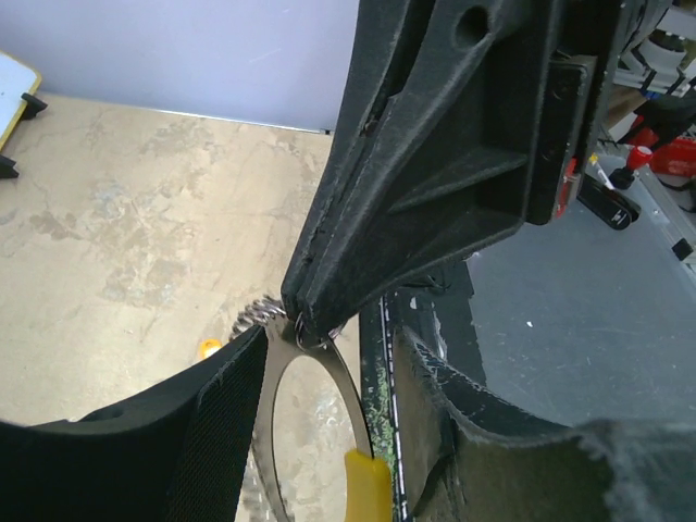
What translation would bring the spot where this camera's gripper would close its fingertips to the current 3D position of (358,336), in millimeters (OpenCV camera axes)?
(14, 60, 351)

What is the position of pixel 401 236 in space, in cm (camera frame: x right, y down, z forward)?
(1.3, -0.8, 11.7)

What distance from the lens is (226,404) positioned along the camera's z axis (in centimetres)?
10.0

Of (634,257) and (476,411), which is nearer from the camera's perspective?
(476,411)

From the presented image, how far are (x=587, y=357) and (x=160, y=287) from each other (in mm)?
528

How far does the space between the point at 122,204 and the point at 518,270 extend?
55.4 cm

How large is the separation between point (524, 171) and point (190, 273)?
0.461m

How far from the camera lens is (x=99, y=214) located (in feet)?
1.784

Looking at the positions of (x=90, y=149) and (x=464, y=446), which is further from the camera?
(x=90, y=149)

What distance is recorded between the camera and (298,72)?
0.726 meters

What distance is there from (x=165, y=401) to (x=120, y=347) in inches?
16.39

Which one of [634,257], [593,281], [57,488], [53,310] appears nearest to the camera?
[57,488]

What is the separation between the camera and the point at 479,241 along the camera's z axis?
0.132 metres

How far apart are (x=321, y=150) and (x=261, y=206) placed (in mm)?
176

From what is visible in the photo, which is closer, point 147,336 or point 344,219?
point 344,219

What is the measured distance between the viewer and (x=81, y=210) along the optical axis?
0.542 metres

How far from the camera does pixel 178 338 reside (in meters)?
0.454

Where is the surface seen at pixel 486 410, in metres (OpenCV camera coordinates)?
(0.026, 0.028, 0.082)

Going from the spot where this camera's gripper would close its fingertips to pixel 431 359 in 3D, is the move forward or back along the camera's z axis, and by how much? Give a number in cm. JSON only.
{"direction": "back", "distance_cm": 3.3}

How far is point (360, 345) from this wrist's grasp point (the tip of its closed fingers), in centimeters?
35.6

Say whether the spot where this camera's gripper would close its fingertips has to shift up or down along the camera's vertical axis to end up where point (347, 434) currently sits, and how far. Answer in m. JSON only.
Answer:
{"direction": "down", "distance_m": 0.145}

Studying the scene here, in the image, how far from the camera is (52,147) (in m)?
0.609

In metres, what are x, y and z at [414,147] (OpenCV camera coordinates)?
(0.015, -0.028, 0.100)

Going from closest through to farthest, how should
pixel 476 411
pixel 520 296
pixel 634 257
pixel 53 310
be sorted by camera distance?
pixel 476 411 < pixel 53 310 < pixel 520 296 < pixel 634 257

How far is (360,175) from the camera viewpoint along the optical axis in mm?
104

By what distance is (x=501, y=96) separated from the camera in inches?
4.64

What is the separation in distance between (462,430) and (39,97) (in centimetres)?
85.4
